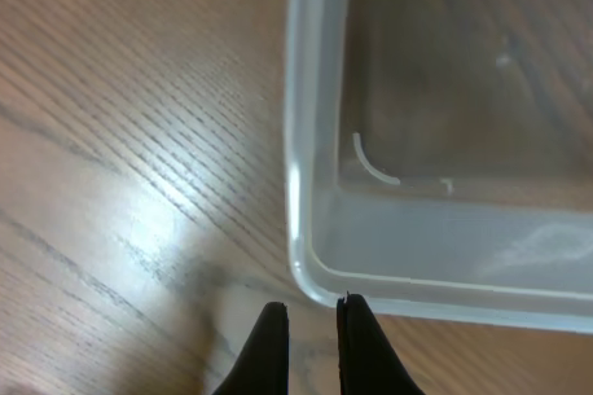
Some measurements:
Operator: So is the container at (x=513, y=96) left of the fingers, or right of them?
Robot: right
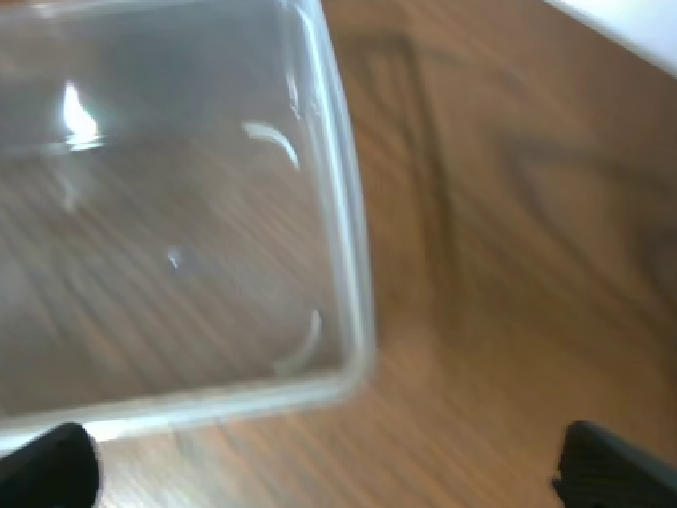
Operator: So is the container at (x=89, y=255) left of the fingers, or right of them?
Robot: left
